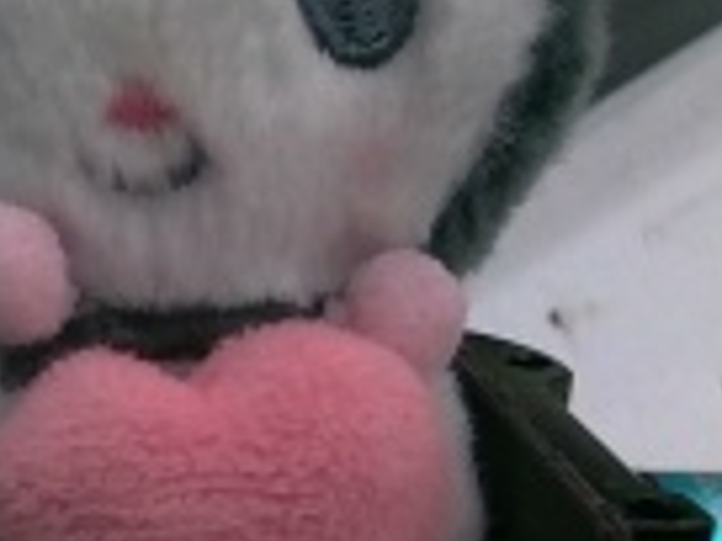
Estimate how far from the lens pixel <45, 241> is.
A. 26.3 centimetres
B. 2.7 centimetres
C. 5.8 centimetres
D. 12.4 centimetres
C
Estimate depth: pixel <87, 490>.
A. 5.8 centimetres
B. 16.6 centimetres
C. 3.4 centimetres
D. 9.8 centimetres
A
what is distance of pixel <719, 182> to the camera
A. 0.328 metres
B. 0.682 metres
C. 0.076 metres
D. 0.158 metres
A
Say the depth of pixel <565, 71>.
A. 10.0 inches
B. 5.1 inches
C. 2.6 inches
C
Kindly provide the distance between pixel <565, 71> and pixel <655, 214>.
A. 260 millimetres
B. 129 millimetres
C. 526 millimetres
A
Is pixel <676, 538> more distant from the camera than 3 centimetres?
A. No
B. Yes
B
